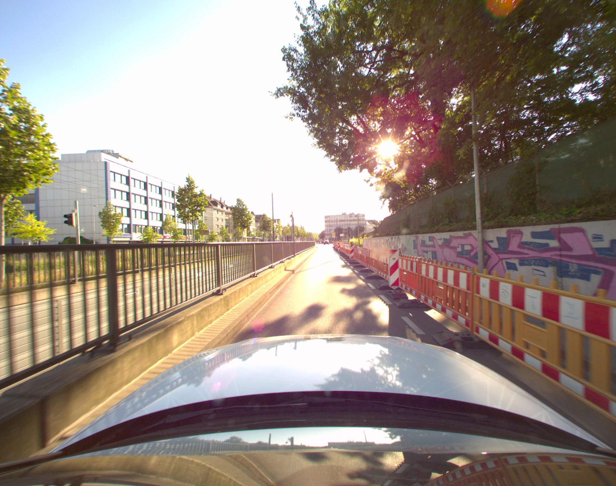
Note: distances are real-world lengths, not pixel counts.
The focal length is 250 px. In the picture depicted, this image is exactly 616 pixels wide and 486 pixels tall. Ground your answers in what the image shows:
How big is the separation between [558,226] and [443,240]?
5.04m

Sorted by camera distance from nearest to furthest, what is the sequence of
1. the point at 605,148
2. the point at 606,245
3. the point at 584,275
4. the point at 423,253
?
the point at 606,245 < the point at 584,275 < the point at 605,148 < the point at 423,253

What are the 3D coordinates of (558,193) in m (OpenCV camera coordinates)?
(6.96, -1.35, 6.56)

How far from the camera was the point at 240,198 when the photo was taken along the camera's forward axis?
27.0m

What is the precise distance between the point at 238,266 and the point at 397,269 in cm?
429

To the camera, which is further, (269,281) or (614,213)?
(269,281)

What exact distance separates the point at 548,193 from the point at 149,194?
70314mm

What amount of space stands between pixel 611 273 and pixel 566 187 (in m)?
3.58

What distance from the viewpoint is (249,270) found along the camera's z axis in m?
7.08

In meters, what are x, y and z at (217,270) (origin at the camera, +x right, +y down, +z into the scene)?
(-1.74, 0.53, 4.97)

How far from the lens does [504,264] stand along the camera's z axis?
6527 millimetres

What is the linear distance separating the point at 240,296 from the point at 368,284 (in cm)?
445

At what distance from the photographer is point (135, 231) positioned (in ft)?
185

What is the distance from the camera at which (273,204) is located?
43407 mm

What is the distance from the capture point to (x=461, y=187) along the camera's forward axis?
11.5 m

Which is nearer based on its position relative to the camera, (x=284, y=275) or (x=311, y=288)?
(x=311, y=288)

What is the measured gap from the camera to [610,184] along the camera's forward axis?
17.4 ft

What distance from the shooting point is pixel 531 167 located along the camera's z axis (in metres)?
7.41

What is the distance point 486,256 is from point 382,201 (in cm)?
4427

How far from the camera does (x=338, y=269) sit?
1316cm

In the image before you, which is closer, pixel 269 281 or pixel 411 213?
pixel 269 281

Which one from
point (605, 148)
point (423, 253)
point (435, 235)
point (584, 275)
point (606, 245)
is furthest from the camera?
point (423, 253)

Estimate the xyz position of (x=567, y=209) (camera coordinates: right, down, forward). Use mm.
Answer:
(5850, -747, 5321)
